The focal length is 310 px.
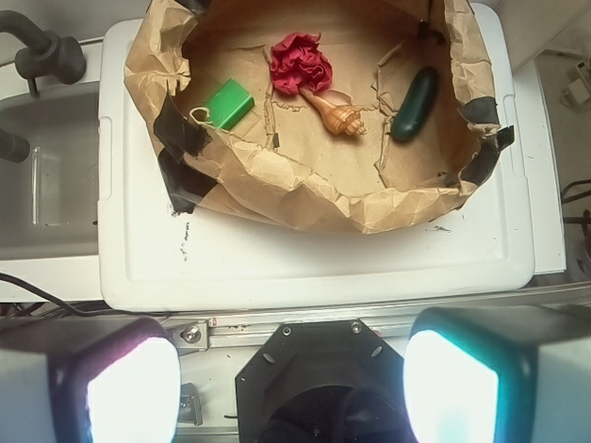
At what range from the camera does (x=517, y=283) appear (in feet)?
1.026

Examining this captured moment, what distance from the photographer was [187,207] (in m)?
0.312

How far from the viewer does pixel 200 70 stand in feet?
1.037

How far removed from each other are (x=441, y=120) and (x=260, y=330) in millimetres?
269

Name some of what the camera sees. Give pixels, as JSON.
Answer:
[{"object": "shell", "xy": [337, 115]}, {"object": "white lid", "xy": [308, 250]}, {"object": "red ball", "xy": [301, 64]}, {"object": "dark green capsule", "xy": [417, 103]}]

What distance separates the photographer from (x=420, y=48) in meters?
0.303

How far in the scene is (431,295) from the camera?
31.0cm

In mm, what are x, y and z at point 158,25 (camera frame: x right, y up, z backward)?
(-97, 140, -211)

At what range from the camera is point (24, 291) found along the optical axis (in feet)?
1.059

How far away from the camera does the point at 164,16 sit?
21.1 centimetres

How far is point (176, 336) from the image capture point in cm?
31.0

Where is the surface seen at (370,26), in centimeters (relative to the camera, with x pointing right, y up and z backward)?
(7.6, 19.5, -30.6)
